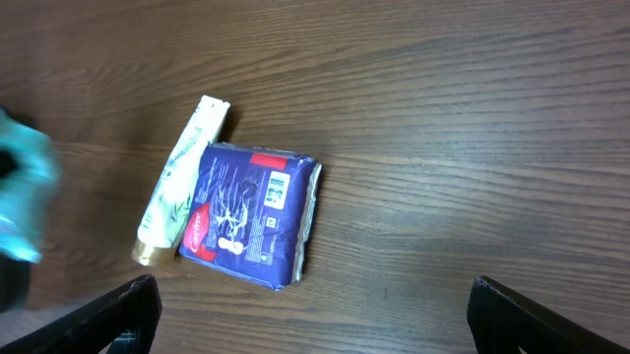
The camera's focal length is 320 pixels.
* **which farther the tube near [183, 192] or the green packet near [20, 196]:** The tube.
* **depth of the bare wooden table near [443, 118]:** 30 cm.
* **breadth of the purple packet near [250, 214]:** 12 cm.
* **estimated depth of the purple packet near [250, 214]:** 30 cm.
